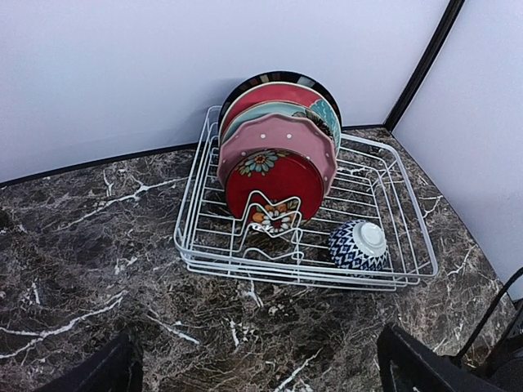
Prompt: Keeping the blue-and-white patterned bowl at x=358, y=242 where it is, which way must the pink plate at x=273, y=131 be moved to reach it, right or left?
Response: right

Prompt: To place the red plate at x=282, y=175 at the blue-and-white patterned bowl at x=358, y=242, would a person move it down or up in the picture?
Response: down

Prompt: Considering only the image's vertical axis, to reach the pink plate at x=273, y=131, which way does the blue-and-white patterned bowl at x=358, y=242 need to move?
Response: up

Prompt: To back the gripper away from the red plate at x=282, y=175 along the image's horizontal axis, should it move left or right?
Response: left

